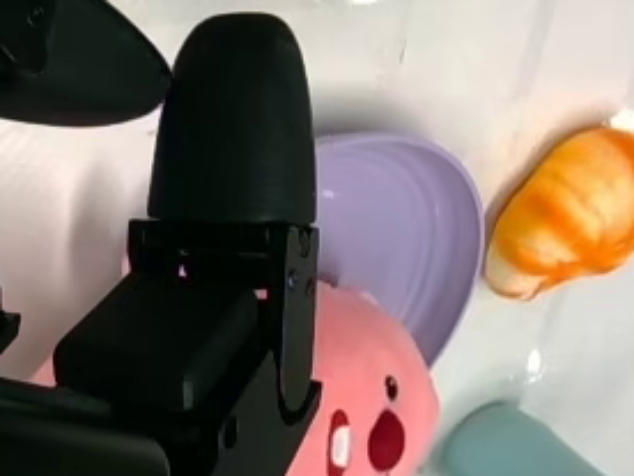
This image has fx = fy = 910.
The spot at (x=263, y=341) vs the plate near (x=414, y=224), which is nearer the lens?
The spot at (x=263, y=341)
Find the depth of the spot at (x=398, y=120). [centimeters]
41.4 cm
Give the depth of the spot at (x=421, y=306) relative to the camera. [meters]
0.459 m
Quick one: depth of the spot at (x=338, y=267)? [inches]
16.6 in
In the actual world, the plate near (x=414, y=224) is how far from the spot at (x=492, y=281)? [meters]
0.074 m
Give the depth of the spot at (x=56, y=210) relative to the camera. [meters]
0.329 m
